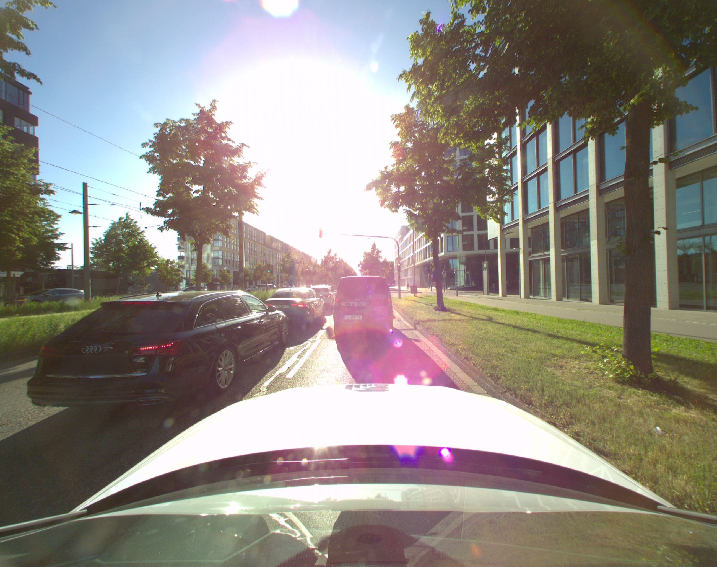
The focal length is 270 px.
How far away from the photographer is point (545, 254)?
24.3 metres

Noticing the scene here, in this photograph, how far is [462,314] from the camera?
1143 centimetres

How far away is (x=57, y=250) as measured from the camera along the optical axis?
91.0ft

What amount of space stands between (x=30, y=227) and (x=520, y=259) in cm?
3403

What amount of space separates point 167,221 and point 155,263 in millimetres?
13794

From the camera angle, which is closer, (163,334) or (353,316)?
(163,334)

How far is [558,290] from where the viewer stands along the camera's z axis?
2038cm

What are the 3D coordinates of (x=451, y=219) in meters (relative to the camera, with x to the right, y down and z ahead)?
(4.76, -3.28, 14.45)

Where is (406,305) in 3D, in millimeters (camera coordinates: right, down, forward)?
(2583, 1416, 16125)

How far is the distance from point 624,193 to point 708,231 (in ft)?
51.0

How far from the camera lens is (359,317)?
7.66 meters

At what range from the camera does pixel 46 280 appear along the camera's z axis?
2728 cm

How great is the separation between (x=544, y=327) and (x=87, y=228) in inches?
1099

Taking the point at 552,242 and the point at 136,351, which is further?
the point at 552,242

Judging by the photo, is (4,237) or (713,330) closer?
(713,330)

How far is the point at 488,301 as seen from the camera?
21.9m

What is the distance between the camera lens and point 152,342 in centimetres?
307

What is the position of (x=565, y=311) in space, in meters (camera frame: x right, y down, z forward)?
(10.27, 1.49, 13.62)

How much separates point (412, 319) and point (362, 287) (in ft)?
12.3

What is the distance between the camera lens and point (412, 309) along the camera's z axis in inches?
530

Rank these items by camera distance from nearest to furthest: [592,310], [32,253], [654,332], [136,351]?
1. [136,351]
2. [654,332]
3. [592,310]
4. [32,253]

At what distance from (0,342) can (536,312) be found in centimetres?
1797

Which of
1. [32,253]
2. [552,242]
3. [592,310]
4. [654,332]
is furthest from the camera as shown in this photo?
[32,253]
